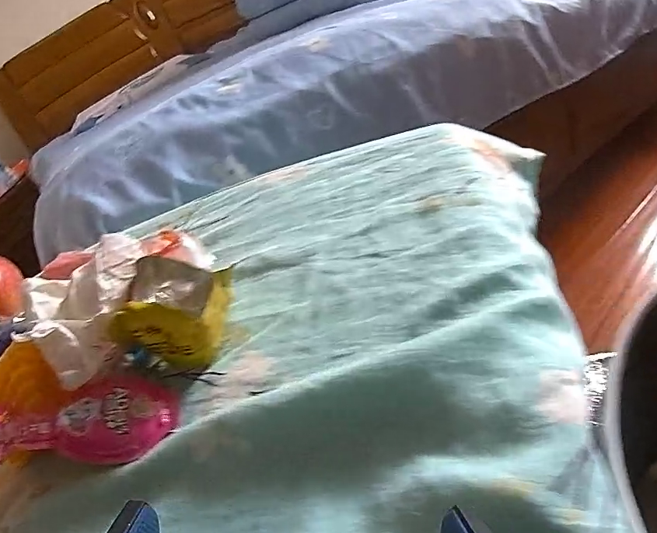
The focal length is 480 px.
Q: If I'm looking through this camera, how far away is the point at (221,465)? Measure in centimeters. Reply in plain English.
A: The point at (221,465) is at a depth of 16.8 cm.
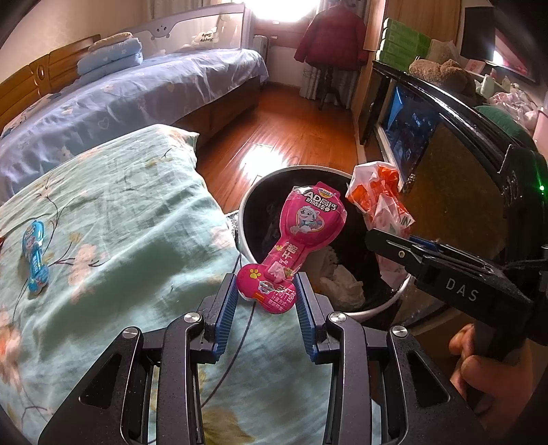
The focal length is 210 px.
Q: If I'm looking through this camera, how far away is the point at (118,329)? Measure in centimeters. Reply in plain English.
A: The point at (118,329) is at a depth of 11.1 cm.
